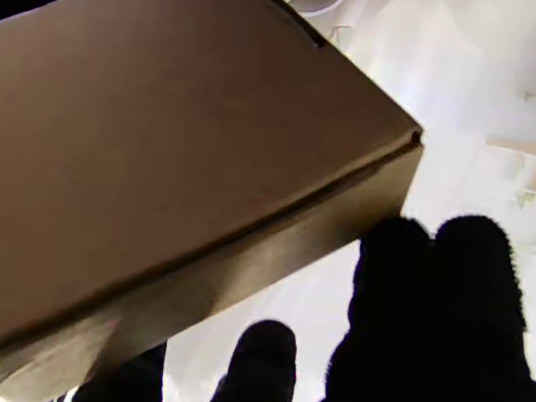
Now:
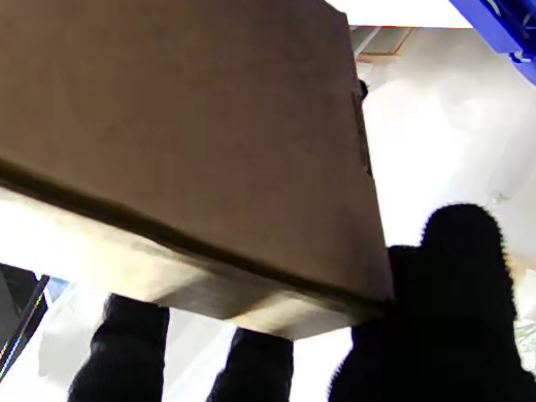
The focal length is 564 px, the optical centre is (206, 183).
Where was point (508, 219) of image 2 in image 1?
out of view
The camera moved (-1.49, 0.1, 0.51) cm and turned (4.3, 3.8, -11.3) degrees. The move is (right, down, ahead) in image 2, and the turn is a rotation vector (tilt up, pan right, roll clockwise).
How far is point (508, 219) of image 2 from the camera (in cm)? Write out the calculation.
Match in image 1: out of view, so can't triangulate
Depth by eye ≈ 61.7 cm
